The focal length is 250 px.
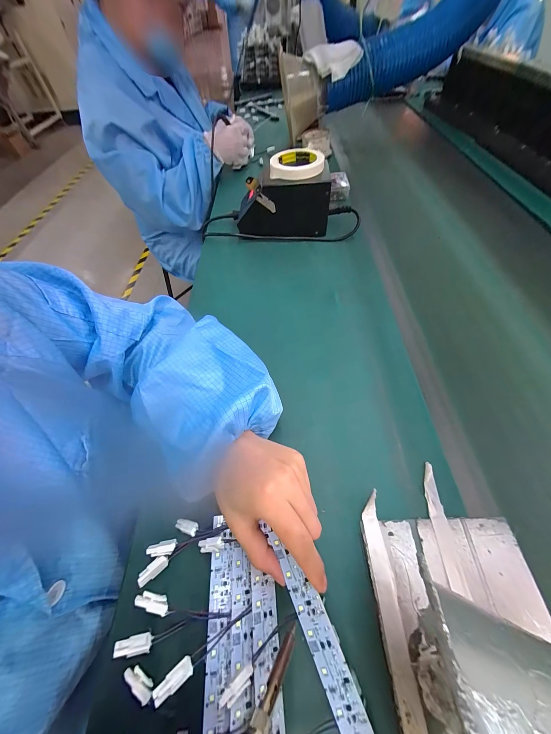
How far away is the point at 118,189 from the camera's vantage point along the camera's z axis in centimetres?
70.7

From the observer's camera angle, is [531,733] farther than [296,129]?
No

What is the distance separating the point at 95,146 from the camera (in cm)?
63.1

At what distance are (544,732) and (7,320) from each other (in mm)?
372

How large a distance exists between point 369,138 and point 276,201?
1.935 feet

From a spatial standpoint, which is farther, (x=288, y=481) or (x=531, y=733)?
(x=288, y=481)

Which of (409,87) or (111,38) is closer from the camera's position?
(111,38)

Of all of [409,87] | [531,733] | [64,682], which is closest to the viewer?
[531,733]

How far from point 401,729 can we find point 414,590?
0.08 m

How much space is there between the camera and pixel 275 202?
1.540 feet

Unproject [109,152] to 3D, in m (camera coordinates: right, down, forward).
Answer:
(-0.406, -0.525, 0.605)

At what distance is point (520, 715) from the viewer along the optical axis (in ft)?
0.30

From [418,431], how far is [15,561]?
402 millimetres

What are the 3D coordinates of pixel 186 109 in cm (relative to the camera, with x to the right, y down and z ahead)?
(-27.2, -78.7, 75.4)

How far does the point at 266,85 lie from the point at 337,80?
972 millimetres

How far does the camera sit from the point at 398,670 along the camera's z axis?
0.20 metres

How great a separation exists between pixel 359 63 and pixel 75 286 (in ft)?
2.98

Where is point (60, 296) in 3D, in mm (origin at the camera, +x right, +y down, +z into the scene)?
(-226, -74, 260)

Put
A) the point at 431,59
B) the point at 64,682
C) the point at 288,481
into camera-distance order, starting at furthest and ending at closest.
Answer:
the point at 431,59 → the point at 64,682 → the point at 288,481

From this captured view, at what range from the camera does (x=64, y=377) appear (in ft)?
0.82

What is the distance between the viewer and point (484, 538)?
0.785 feet

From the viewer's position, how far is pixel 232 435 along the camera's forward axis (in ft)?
0.77

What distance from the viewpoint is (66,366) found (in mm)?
249
